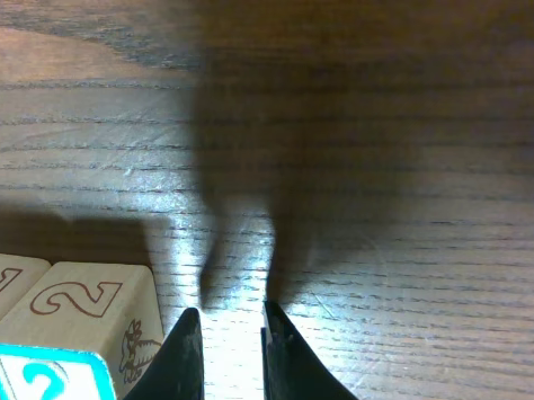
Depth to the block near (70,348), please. approx. 7.4 centimetres
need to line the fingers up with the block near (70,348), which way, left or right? left
